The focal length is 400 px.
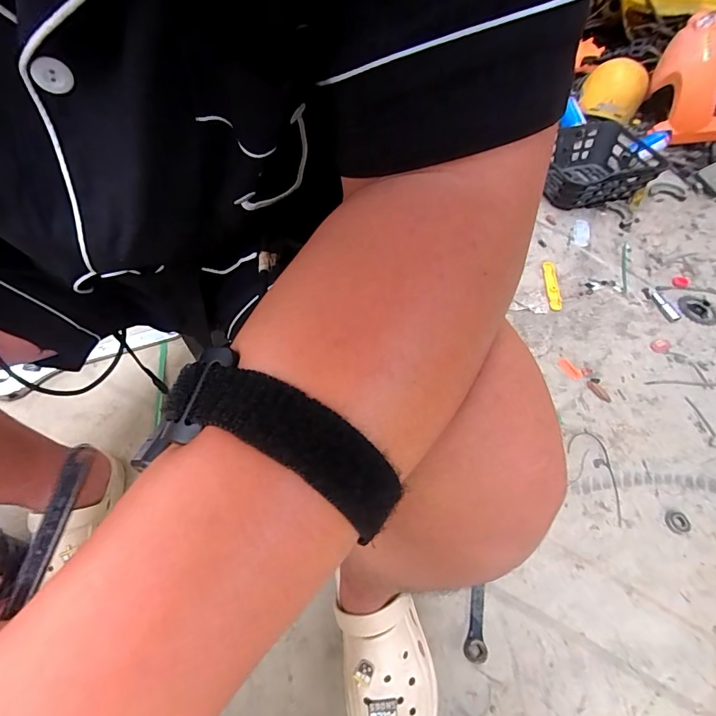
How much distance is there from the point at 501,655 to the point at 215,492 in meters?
0.647

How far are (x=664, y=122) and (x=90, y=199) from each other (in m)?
1.498

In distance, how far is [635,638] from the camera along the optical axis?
0.590 metres

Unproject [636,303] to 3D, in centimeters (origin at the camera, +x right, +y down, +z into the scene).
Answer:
(62.6, -12.5, 90.5)

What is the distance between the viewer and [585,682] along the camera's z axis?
55.8 cm

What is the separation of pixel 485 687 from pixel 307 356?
2.118 ft

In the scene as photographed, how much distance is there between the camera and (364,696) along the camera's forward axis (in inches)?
19.49

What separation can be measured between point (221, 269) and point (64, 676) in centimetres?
28.1

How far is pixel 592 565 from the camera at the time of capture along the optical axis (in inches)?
25.17

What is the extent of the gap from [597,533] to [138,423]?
0.813 meters

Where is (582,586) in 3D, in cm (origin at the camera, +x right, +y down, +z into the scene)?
(34.0, 34.6, 62.4)

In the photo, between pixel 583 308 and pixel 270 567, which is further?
pixel 583 308

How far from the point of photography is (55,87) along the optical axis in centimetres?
18.2

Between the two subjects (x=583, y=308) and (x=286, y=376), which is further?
(x=583, y=308)

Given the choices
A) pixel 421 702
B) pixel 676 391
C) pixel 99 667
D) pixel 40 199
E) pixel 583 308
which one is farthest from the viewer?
pixel 583 308

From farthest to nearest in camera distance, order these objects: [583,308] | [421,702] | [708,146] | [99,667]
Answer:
[708,146], [583,308], [421,702], [99,667]

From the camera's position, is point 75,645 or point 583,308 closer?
point 75,645

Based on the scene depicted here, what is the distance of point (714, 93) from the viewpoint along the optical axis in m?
1.080

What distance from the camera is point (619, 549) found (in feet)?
2.128

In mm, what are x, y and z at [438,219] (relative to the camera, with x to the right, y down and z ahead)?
(28, -49, 140)

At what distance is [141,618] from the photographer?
0.098m

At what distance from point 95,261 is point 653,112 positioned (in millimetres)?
1566

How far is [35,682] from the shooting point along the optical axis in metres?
0.093
